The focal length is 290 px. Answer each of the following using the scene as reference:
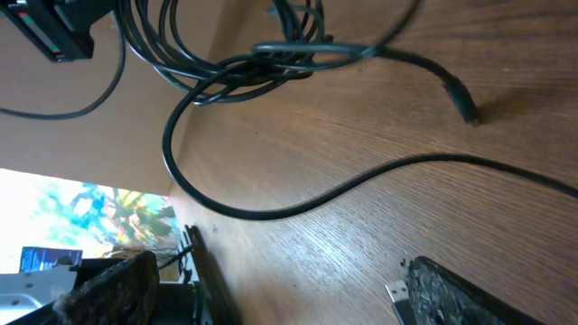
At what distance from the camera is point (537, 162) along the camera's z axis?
0.137 metres

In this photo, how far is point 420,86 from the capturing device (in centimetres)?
20.3

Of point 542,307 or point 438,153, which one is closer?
point 542,307

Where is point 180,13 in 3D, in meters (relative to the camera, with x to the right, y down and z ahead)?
(-0.288, -0.403, 0.788)

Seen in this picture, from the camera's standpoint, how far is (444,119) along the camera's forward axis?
182 millimetres

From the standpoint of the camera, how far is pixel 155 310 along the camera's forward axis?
345 millimetres

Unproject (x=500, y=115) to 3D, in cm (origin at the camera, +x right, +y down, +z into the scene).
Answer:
(11.4, -2.5, 15.5)

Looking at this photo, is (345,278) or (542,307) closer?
(542,307)

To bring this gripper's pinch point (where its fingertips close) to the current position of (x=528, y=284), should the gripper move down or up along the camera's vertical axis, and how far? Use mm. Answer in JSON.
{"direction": "down", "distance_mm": 20}

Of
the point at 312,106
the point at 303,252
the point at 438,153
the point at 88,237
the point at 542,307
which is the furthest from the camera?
the point at 88,237

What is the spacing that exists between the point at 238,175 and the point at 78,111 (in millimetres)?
531

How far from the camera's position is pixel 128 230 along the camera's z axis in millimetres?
2253

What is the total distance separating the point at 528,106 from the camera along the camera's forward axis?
14.5cm

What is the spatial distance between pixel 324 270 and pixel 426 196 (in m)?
0.106

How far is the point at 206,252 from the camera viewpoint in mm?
484

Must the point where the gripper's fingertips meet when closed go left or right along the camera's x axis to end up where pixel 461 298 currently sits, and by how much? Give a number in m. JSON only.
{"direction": "right", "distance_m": 0.041}

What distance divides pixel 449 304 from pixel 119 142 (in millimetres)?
852

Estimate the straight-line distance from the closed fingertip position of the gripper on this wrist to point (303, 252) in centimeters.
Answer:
18.1

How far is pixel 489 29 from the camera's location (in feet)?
0.561

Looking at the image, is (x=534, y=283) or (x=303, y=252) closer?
(x=534, y=283)

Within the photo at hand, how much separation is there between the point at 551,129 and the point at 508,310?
0.117m

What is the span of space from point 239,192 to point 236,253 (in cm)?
8.4

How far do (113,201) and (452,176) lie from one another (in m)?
2.460

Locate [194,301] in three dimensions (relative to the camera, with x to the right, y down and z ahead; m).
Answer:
(-0.117, 0.177, 0.371)

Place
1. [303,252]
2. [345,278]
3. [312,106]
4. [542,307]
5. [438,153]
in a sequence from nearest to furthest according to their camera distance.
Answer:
[542,307] → [438,153] → [345,278] → [303,252] → [312,106]

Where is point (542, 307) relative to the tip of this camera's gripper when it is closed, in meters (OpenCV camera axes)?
(0.109, 0.027, 0.029)

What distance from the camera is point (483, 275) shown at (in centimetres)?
14.5
